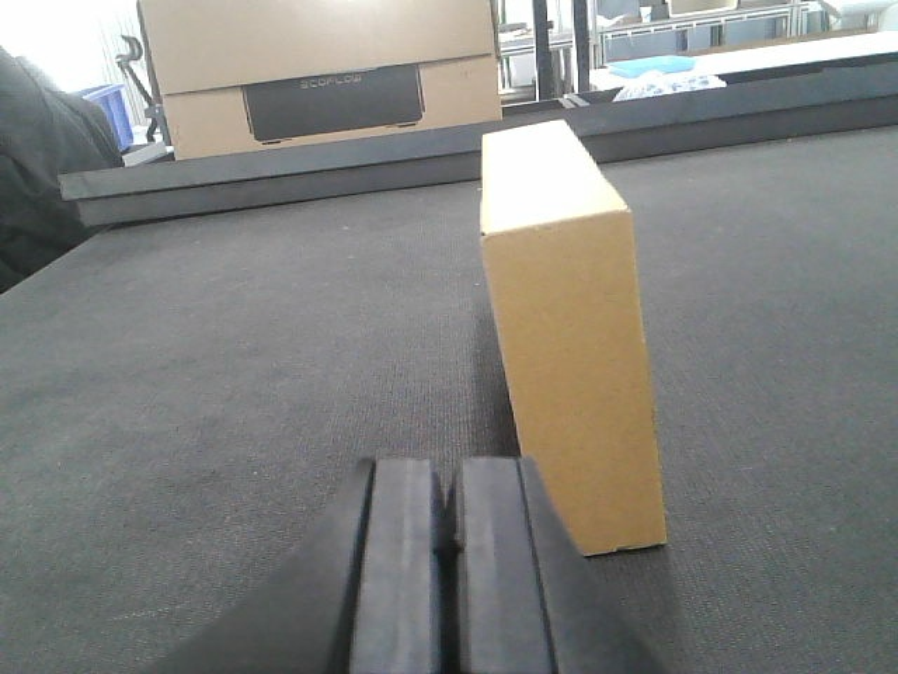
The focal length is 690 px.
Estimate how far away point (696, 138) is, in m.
0.949
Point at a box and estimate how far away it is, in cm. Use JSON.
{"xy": [556, 225], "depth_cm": 23.8}
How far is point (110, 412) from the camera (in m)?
0.482
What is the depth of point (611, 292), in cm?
24.7
